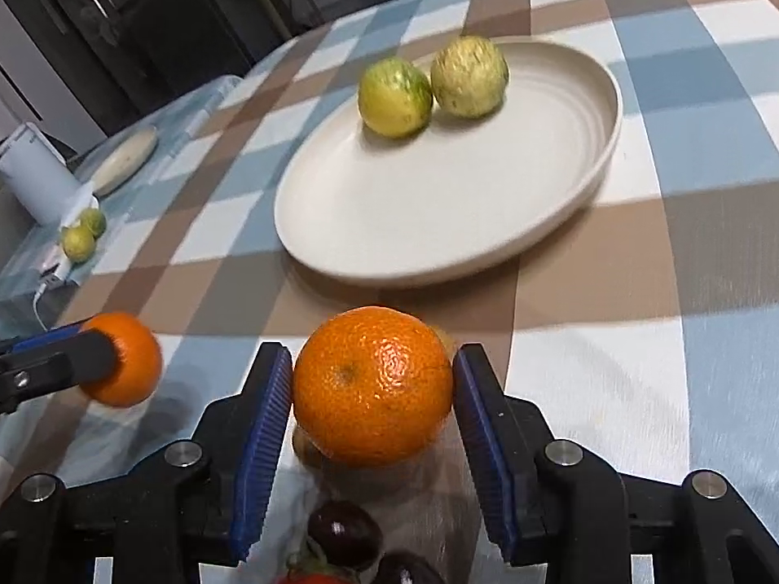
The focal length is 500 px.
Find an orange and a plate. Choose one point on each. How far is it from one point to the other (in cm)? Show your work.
Orange: at (371, 374), depth ≈ 11.6 cm
Plate: at (458, 198), depth ≈ 25.8 cm
Difference in the image plane ≈ 7.0 cm
Depth difference = 25.8 - 11.6 = 14.2 cm
Distance = √(difference in the image plane² + depth difference²) = √(7.0² + 14.2²) = 15.8 cm
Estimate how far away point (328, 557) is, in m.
0.139
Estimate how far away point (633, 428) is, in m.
0.141
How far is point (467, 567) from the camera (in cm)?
13.4
